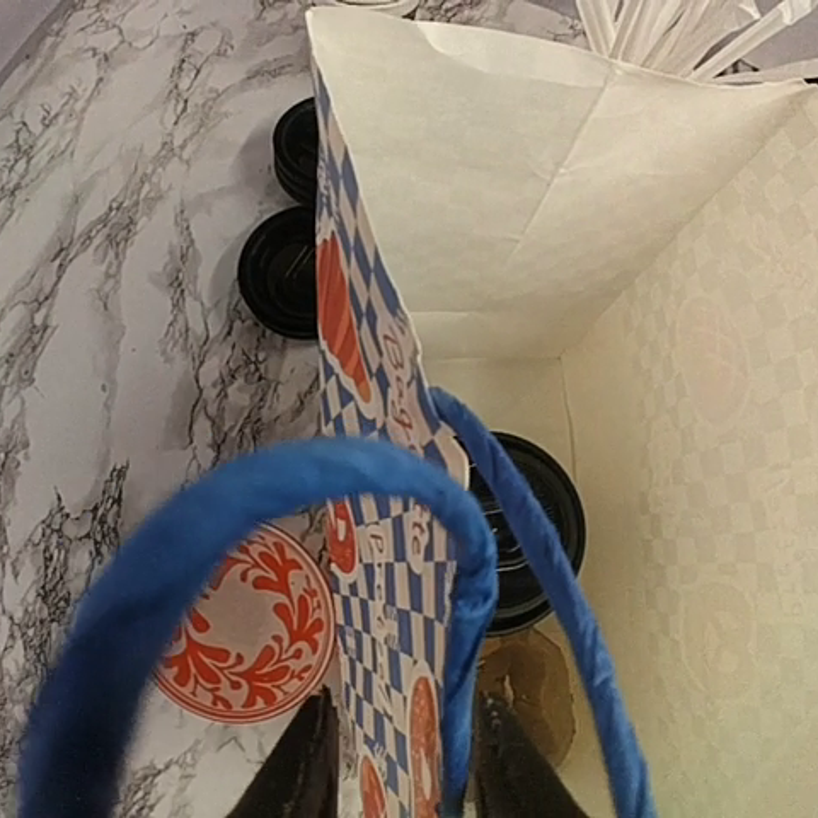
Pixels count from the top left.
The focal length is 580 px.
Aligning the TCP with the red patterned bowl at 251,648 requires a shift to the left.
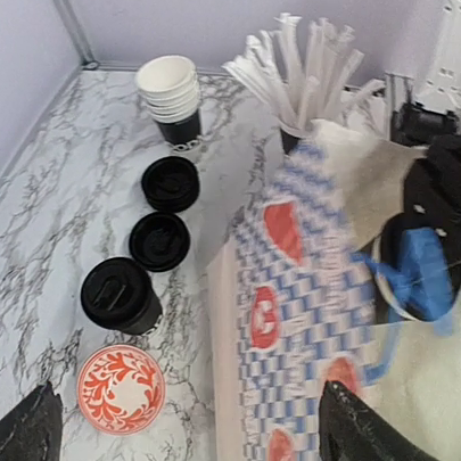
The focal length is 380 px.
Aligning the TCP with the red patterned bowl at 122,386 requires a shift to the left.
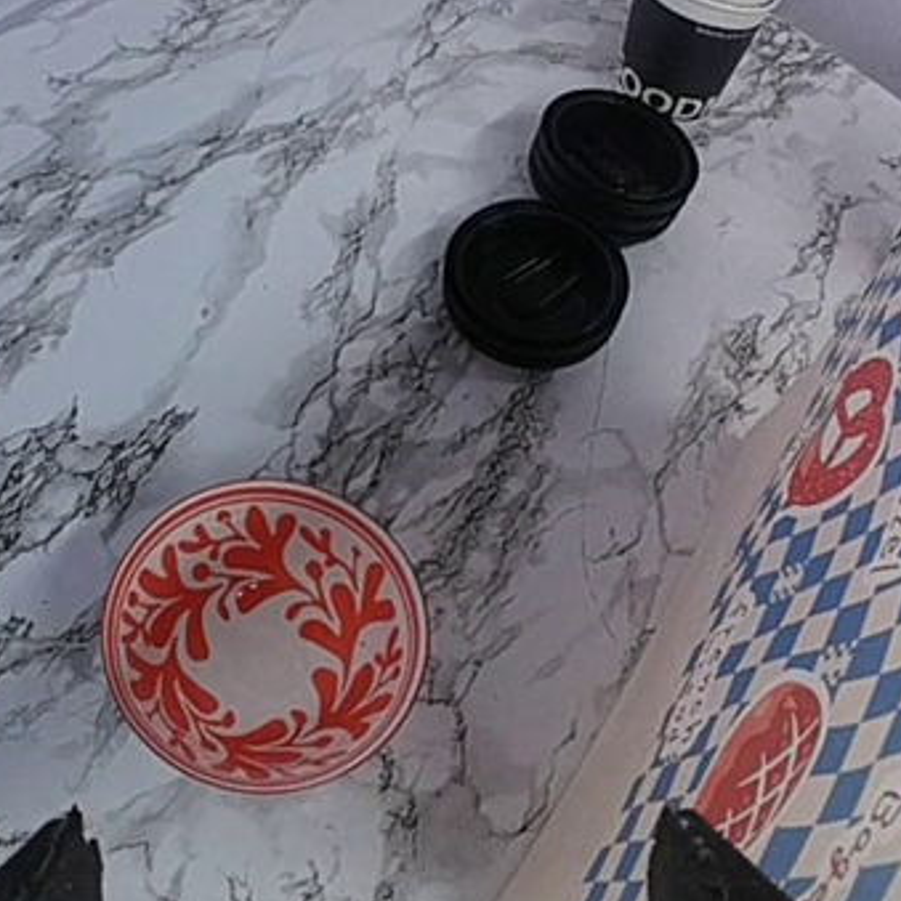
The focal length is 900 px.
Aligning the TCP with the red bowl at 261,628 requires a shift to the left.
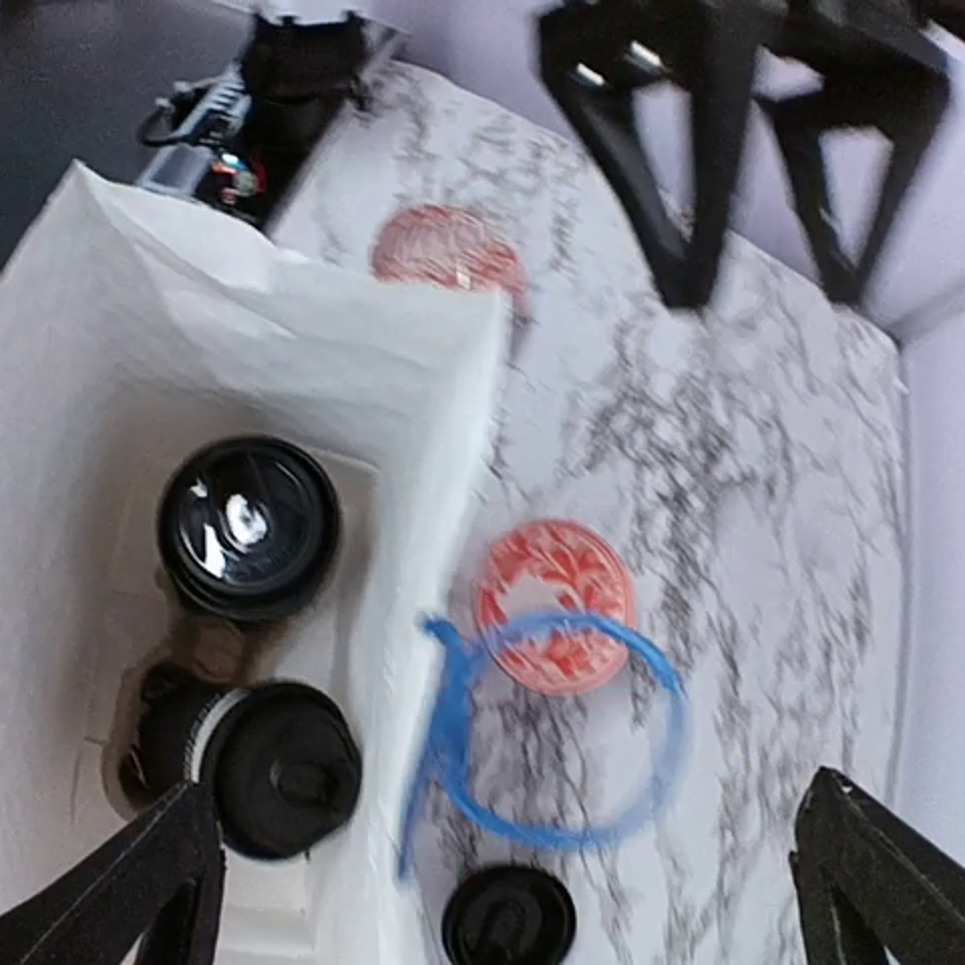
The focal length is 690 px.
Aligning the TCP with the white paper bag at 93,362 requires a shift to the left.
